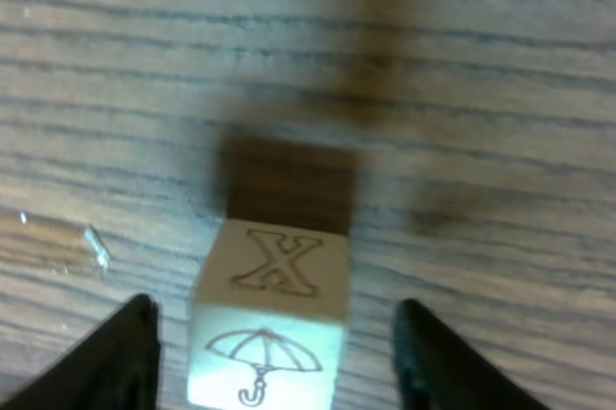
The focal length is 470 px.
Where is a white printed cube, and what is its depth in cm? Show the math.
Pixel: (270, 300)
Edges: (192, 311), (344, 325)
Span in the image = sqrt((344 - 192)**2 + (325 - 311)**2) = 153 px
Real span ~ 2.8 cm
Distance = focal length * real span / span in the image = 470 * 2.8 / 153 = 8.6 cm
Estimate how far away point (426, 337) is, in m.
0.07
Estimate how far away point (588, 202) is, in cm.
10.3
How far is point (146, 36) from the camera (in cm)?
10.0
